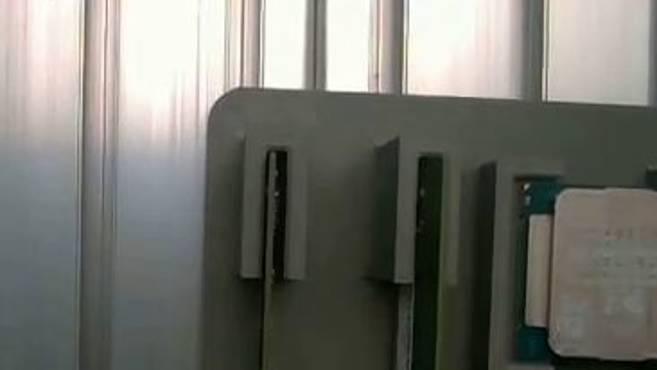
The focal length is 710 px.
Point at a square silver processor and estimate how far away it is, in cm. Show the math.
Location: (625, 273)
Edge pixels: (624, 359), (635, 189)
Apparent size = √((635 − 624)² + (359 − 189)²) = 170 px
True size ≈ 4.3 cm
Distance from the camera = focal length × true size / apparent size = 710 × 4.3 / 170 = 18.0 cm
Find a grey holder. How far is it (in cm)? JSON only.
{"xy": [338, 351], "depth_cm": 18.8}
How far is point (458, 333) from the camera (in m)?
0.188
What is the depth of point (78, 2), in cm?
19.3
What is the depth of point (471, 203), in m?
0.188
